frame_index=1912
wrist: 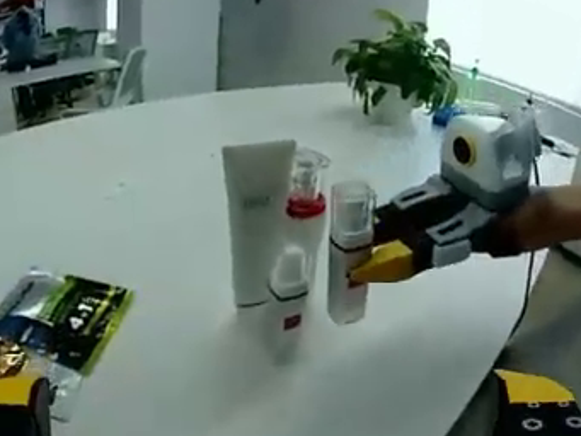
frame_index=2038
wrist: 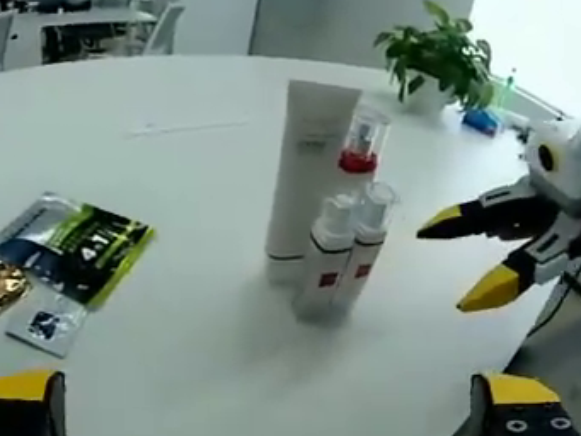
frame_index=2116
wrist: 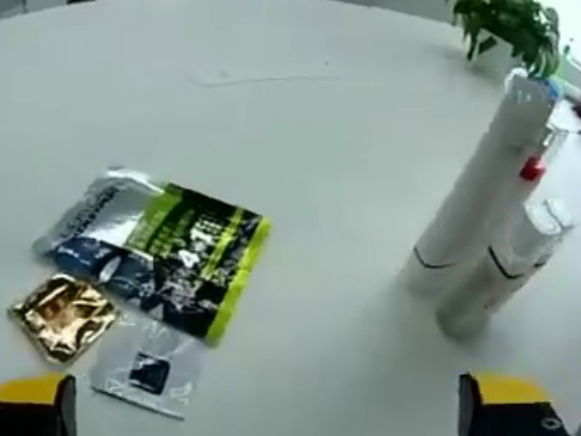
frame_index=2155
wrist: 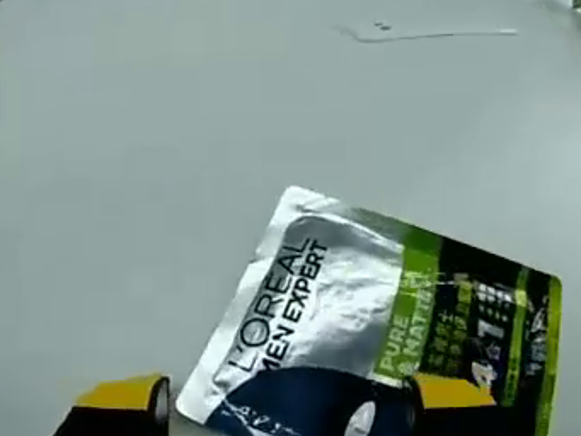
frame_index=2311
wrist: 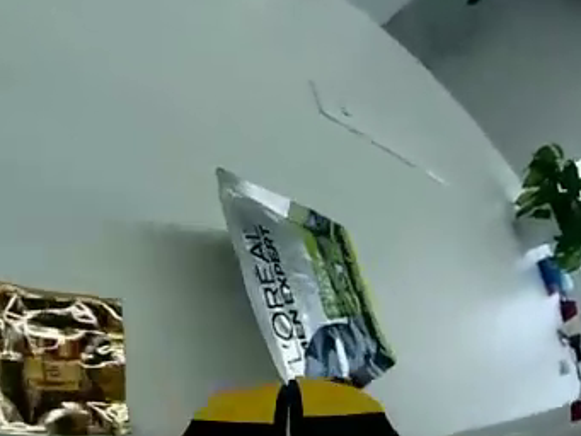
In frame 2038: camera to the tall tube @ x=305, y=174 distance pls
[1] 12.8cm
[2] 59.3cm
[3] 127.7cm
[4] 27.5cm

4

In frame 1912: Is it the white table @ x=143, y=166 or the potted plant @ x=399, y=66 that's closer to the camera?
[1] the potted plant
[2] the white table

2

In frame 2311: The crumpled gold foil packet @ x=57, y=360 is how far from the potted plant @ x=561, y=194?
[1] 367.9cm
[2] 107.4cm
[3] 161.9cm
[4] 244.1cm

2

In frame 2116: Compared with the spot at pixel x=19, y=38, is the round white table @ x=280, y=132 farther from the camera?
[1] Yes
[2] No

2

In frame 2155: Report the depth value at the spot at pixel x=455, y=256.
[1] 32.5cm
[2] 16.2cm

2

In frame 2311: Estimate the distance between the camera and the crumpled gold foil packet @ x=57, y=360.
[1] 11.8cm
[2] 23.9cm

1

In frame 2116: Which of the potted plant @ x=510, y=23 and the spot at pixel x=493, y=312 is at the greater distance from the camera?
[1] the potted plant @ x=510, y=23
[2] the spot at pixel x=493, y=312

1

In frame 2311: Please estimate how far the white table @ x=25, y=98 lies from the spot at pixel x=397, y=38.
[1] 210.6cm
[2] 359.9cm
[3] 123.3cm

2

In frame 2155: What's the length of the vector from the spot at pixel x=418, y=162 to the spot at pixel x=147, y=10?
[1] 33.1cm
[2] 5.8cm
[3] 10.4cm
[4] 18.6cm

1

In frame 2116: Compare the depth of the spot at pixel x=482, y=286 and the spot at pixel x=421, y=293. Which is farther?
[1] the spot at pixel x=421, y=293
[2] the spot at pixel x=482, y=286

1

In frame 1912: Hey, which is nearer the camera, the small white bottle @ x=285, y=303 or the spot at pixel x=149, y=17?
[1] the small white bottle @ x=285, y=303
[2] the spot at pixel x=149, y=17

1

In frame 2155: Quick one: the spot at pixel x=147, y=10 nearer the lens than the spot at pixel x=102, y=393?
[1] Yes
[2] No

2

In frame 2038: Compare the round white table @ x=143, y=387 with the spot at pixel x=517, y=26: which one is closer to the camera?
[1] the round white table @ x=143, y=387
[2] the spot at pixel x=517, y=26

1

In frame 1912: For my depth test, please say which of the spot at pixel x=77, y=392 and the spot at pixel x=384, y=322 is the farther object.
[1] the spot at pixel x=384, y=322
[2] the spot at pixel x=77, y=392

1

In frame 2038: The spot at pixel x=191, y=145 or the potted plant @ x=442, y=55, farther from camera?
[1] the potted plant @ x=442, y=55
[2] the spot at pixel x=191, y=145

1

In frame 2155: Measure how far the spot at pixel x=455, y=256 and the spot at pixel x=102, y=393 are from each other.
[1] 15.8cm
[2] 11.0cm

1

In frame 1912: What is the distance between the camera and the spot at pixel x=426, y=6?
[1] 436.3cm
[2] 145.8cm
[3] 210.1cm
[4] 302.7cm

3

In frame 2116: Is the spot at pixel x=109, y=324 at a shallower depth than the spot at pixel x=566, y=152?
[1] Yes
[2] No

1

